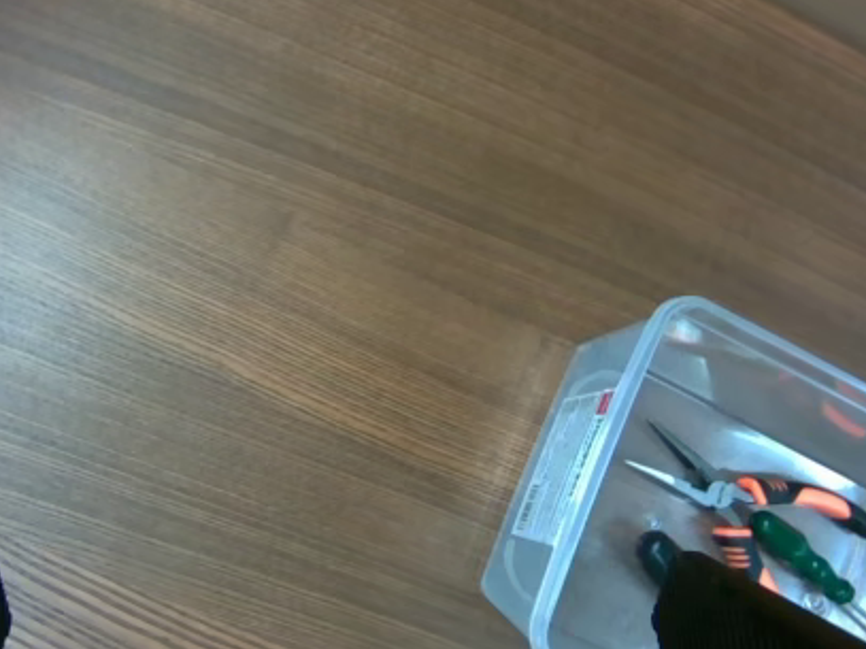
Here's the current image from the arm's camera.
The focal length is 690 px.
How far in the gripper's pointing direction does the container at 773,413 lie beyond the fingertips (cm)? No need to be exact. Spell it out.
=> Twenty-eight centimetres.
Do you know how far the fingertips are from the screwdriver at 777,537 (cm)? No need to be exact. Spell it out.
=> Forty-one centimetres.
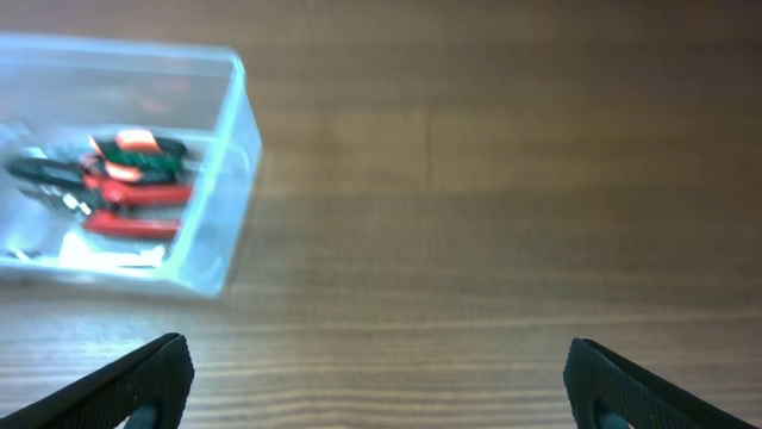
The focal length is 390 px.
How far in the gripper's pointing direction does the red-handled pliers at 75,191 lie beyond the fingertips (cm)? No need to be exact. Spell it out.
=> Twenty-five centimetres.
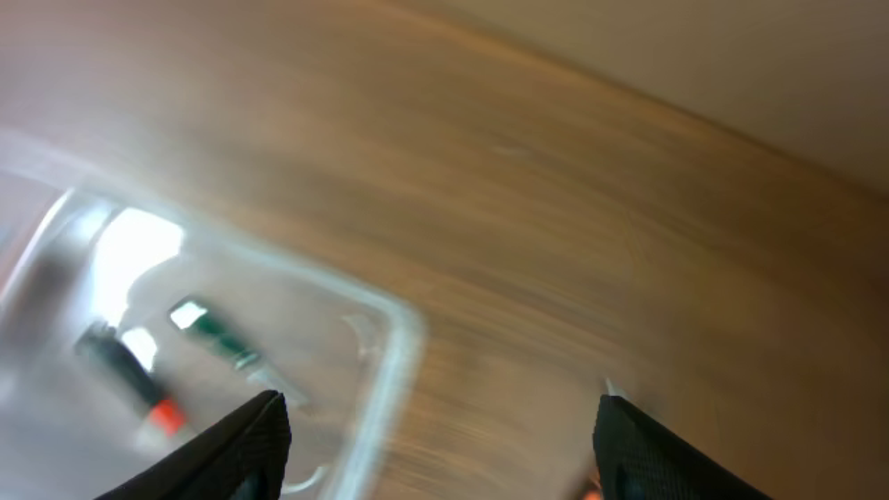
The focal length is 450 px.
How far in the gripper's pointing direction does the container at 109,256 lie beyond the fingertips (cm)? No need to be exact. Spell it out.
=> Twenty-four centimetres.
